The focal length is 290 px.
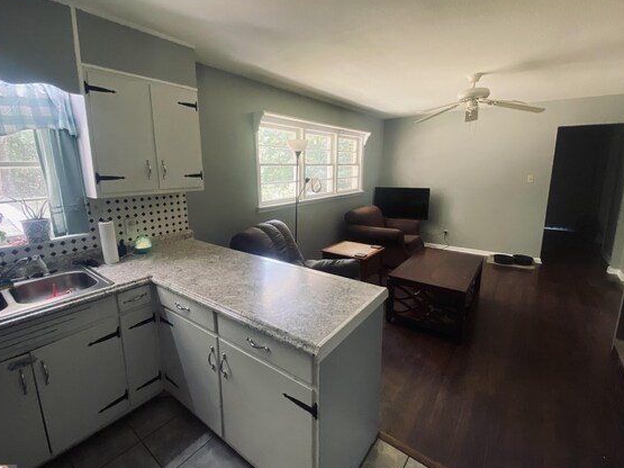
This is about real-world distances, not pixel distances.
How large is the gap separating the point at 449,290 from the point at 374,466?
57.5 inches

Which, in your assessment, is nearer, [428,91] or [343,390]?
[343,390]

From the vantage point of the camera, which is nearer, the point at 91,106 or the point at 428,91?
the point at 91,106

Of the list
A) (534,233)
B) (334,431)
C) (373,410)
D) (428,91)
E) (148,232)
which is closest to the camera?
(334,431)

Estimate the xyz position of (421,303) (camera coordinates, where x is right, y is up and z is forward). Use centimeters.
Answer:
(99, -63, 275)

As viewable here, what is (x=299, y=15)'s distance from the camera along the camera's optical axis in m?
1.67

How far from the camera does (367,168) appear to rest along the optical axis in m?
5.26

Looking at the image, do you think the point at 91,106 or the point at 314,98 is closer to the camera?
the point at 91,106

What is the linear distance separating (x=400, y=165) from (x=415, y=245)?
1851 mm

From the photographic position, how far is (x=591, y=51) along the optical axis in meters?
2.29

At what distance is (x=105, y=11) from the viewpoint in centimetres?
156

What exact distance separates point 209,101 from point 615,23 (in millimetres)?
2881

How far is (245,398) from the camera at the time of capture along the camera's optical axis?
130 cm

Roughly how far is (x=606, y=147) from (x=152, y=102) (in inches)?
290

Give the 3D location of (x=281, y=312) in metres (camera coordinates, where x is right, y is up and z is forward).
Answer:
(-0.13, -0.32, 1.20)

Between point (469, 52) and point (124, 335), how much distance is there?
3.10 meters

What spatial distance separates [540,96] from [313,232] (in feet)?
11.3

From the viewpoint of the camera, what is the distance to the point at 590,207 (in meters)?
5.81

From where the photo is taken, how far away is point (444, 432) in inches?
67.2

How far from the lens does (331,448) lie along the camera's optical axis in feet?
3.92

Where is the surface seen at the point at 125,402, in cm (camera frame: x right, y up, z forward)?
(-106, -94, 161)

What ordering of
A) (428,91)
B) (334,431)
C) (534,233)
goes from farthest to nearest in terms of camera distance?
(534,233)
(428,91)
(334,431)

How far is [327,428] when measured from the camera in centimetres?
114
